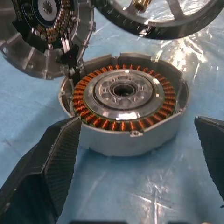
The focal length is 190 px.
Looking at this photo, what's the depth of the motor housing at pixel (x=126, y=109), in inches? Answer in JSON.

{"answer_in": 4.9}

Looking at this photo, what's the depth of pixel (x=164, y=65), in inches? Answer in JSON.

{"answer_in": 6.0}

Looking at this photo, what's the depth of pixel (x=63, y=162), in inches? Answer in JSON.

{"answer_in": 3.1}

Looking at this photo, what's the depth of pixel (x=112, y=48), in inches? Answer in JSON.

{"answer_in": 9.8}

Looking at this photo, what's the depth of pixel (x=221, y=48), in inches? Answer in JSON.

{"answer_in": 9.6}

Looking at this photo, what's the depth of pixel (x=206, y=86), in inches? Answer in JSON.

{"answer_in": 7.2}

